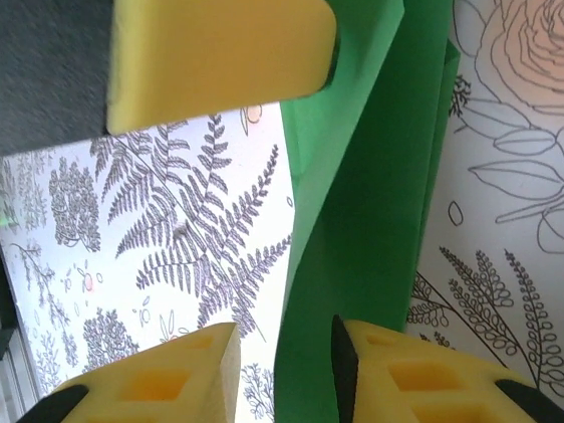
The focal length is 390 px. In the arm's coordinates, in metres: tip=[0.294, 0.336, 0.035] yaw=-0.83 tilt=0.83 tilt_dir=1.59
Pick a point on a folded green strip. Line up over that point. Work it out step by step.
Folded green strip: pixel (361, 200)
Where the gripper would land: (321, 326)
Error right in the image ≈ 0.011 m
Error up in the image ≈ 0.033 m
Image right, in the arm's axes = (cos(yaw), sin(yaw)) = (cos(-0.83), sin(-0.83)) = (0.675, -0.738)
Image up, in the arm's axes = (-sin(yaw), cos(yaw)) = (0.738, 0.675)
Move = error right × image right + error up × image up = 0.011 × (0.675, -0.738) + 0.033 × (0.738, 0.675) = (0.032, 0.014) m
Goal = tip + move = (0.294, 0.336) + (0.032, 0.014) = (0.326, 0.350) m
Distance to move = √(0.032² + 0.014²) = 0.035 m
Lined up before moving (within 0.02 m)? 0.035 ≥ 0.02, so no
